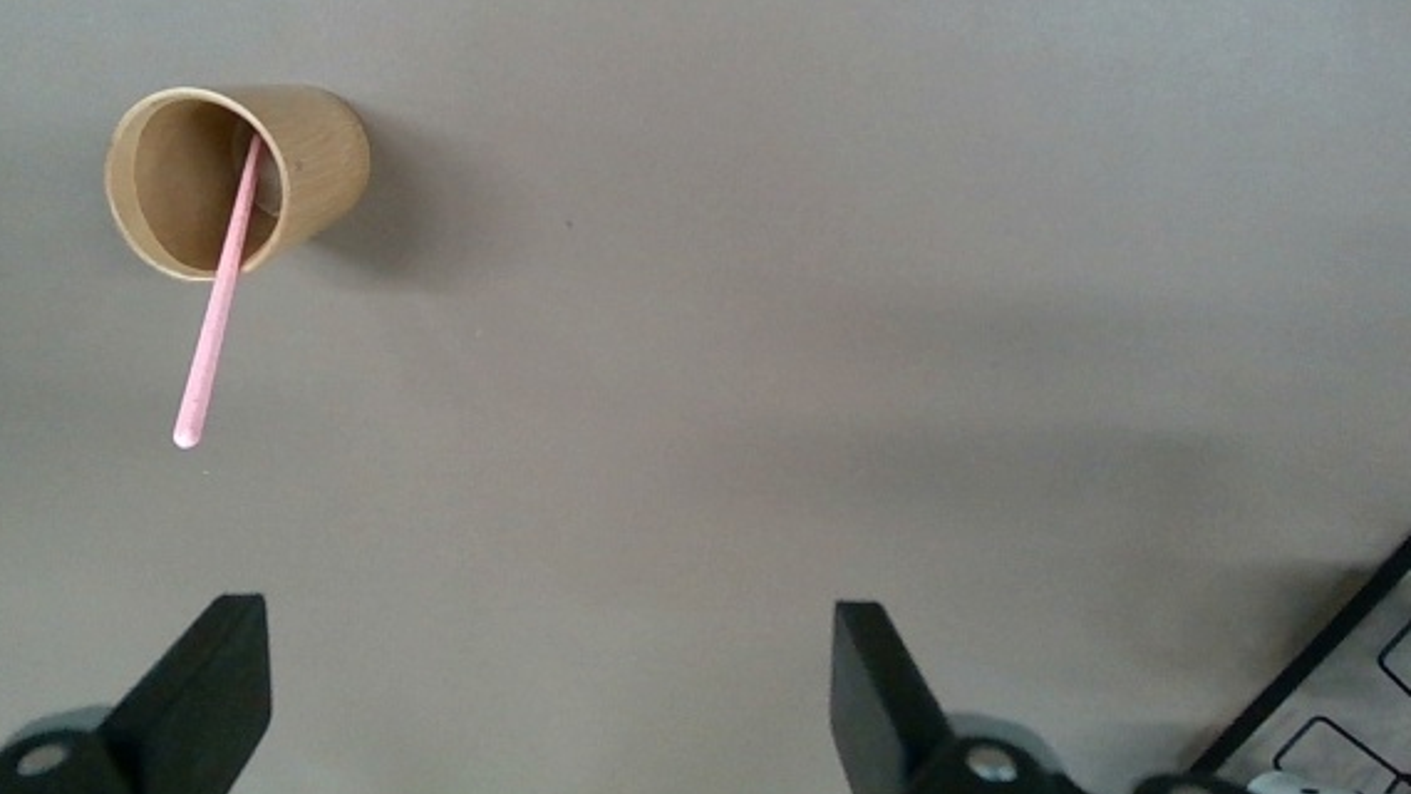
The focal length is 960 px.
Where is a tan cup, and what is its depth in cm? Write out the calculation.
Position in the image: (174, 165)
Edges: (107, 185), (365, 179)
Apparent size = sqrt((365 - 107)^2 + (185 - 179)^2) = 258 px
Actual size: about 12.5 cm
Distance = focal length * actual size / apparent size = 960 * 12.5 / 258 = 46.5 cm
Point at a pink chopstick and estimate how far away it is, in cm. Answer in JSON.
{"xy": [202, 380], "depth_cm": 35.8}
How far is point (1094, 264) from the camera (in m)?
0.535
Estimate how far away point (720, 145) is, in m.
0.522
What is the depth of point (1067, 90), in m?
0.514
